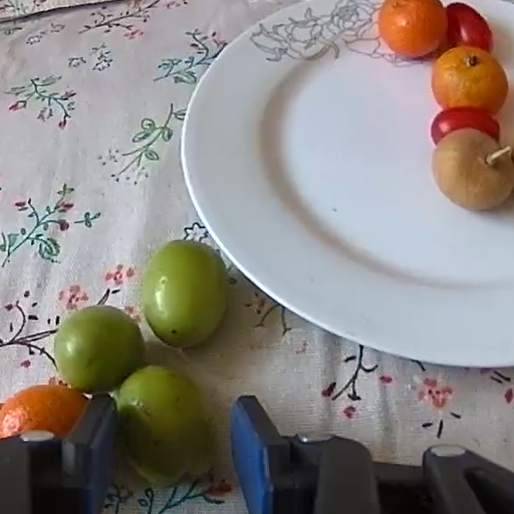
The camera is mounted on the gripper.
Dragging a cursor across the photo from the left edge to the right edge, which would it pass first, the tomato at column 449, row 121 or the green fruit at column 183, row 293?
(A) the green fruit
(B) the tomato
(A) the green fruit
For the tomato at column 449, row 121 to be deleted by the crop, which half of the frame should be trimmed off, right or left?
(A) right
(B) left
(A) right
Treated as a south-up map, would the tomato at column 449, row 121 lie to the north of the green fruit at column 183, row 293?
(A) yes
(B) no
(B) no
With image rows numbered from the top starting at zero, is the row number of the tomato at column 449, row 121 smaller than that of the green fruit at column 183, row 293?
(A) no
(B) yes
(B) yes
